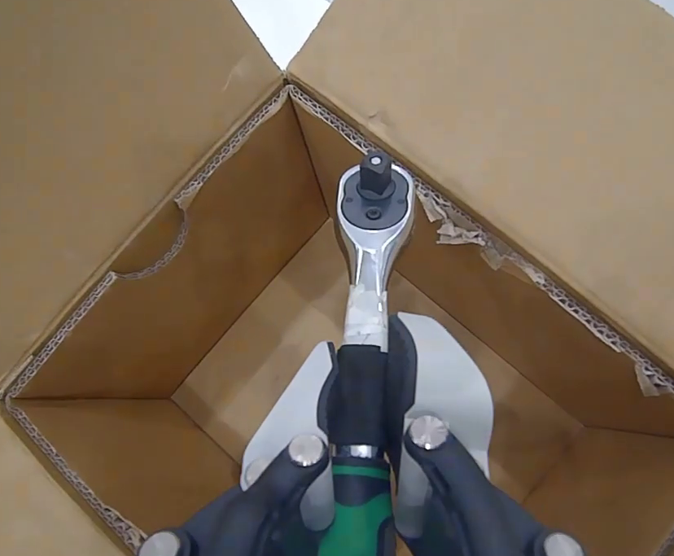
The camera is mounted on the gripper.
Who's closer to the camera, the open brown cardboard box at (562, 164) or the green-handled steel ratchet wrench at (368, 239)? The green-handled steel ratchet wrench.
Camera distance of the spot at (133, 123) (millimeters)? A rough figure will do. 203 millimeters.
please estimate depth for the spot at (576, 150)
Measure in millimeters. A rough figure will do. 190 millimeters.
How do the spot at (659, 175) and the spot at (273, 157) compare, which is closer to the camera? The spot at (659, 175).
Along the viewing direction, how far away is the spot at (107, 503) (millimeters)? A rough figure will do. 190 millimeters.
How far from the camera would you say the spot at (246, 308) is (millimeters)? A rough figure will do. 357 millimeters.
